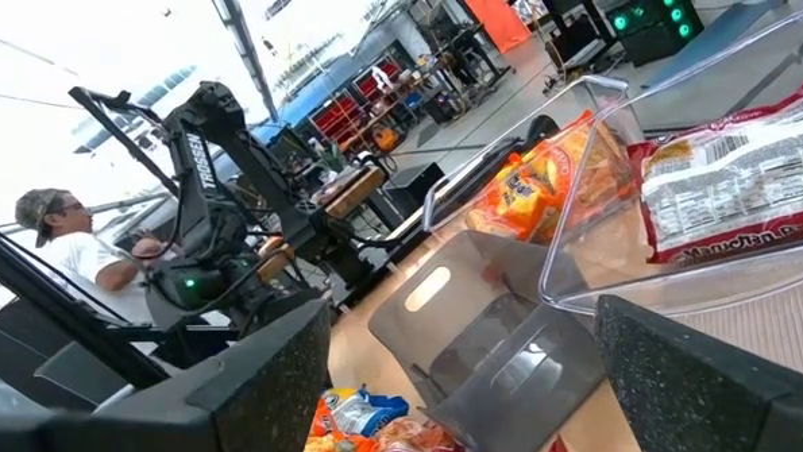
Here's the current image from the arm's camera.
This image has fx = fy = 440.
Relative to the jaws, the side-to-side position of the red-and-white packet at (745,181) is 7.6 in right.
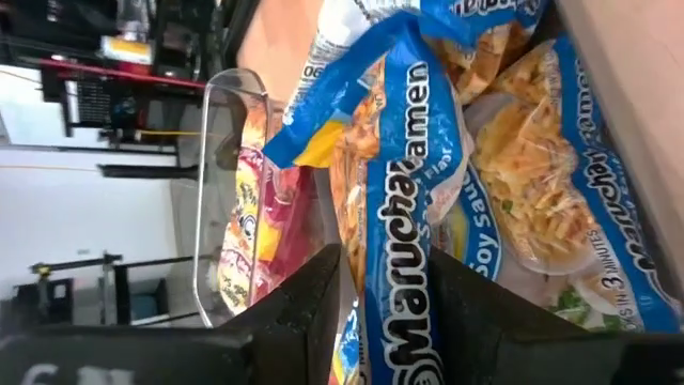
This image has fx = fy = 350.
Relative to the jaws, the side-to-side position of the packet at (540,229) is 2.8 in right.
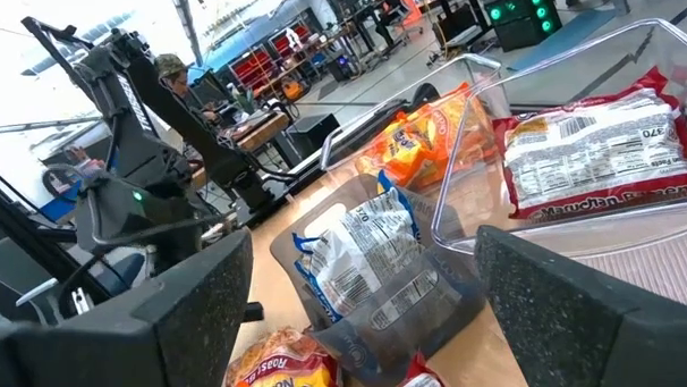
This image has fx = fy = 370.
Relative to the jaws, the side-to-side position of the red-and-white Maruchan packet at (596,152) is 7.5 in right.
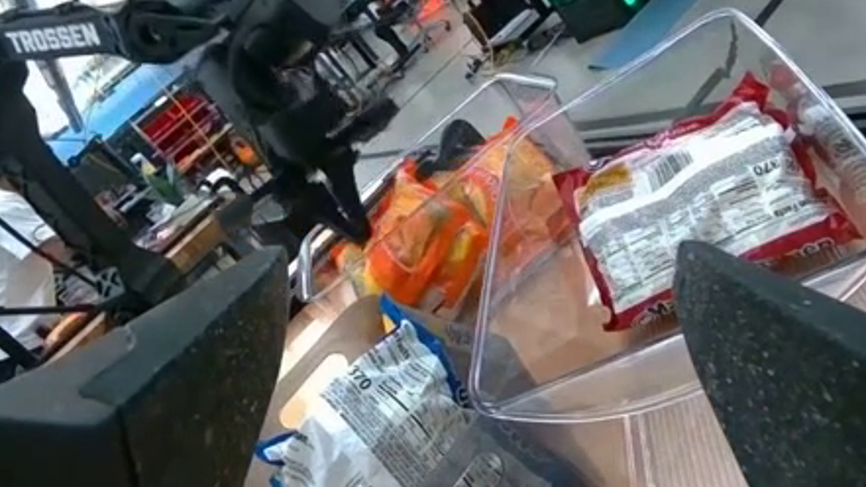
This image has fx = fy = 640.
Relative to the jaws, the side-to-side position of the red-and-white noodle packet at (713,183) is 5.3 in right.
